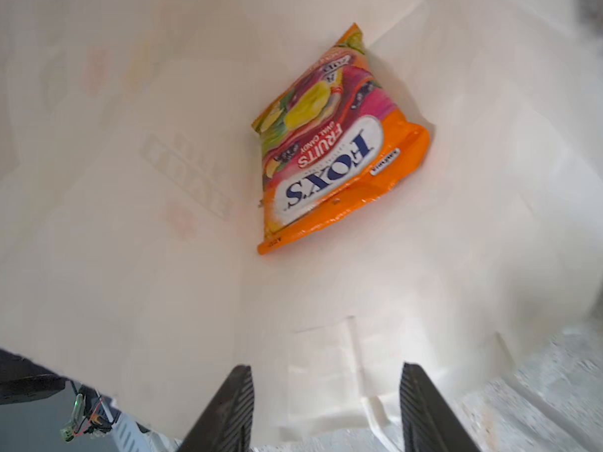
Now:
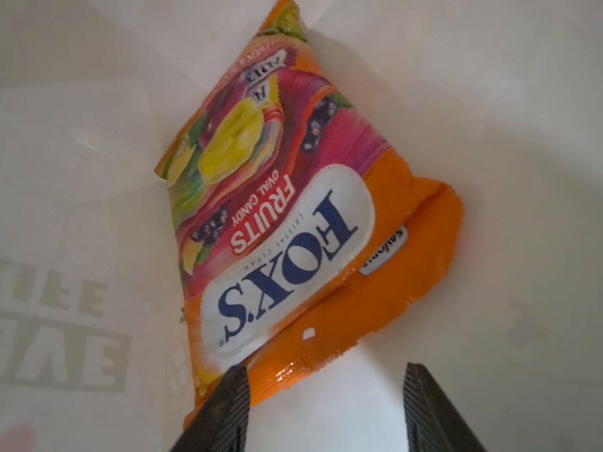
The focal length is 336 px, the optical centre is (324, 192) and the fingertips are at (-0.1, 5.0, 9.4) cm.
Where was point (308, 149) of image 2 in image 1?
[353, 108]
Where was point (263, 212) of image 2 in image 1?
[321, 145]
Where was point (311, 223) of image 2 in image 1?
[348, 149]
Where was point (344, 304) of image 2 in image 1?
[358, 189]
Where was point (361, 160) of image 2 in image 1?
[381, 113]
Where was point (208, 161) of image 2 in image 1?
[291, 117]
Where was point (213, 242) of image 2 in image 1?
[287, 161]
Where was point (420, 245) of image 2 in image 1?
[404, 158]
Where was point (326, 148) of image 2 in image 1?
[363, 107]
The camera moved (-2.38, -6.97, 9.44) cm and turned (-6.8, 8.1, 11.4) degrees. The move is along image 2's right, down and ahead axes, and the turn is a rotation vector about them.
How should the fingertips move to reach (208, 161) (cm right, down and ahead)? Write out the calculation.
Match in image 1: (291, 117)
Lens distortion: small, but non-square pixels can throw off triangulation
Depth by eye ≈ 19.2 cm
Right of the camera ≈ -6.6 cm
Down from the camera ≈ -1.6 cm
Offset = (right, down, depth) - fingertips = (-6.6, -1.6, 19.2) - (-0.1, 5.0, 9.4) = (-6.5, -6.6, 9.8) cm
Between the fingers? no
